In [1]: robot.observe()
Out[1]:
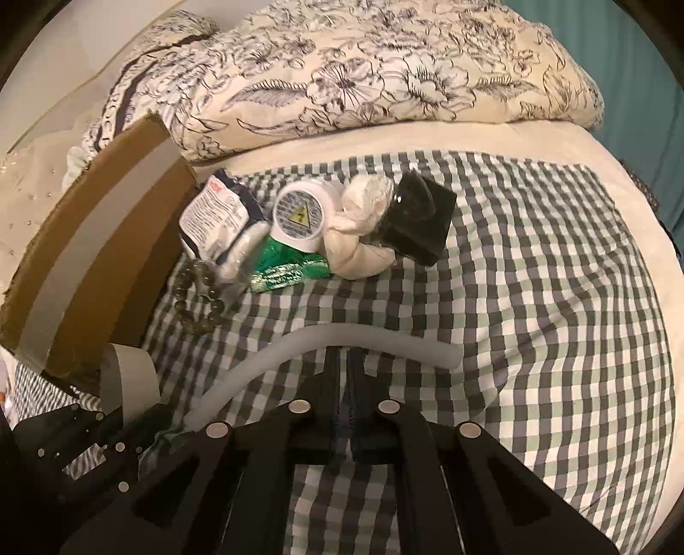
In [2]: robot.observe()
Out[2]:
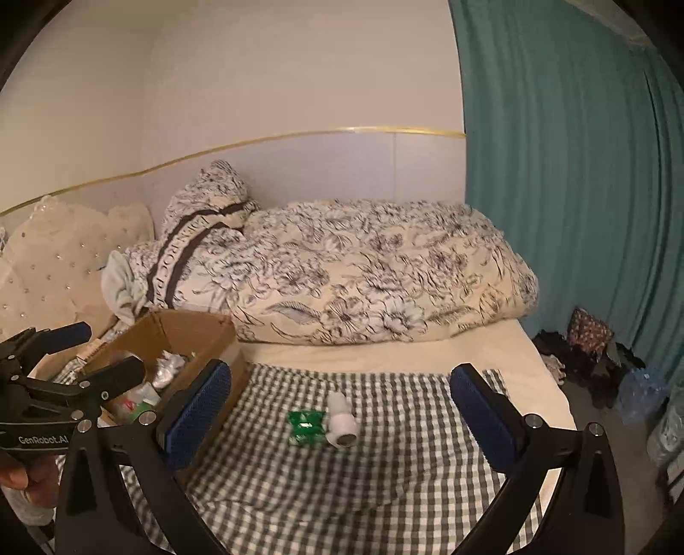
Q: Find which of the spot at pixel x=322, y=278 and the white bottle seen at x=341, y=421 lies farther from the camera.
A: the spot at pixel x=322, y=278
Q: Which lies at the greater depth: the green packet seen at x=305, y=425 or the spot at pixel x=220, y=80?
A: the spot at pixel x=220, y=80
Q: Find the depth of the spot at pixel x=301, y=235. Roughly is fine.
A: 713 mm
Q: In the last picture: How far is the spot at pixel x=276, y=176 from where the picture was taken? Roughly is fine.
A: 1223 mm
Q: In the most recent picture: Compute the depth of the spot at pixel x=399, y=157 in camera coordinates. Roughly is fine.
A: 1075 mm
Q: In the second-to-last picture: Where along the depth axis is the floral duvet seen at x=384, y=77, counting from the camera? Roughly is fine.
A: 264 mm
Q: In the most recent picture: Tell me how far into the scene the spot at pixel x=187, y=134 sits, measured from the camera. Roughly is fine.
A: 1214 mm
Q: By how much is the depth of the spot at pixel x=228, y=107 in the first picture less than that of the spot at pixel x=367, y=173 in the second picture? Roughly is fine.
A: 837 mm
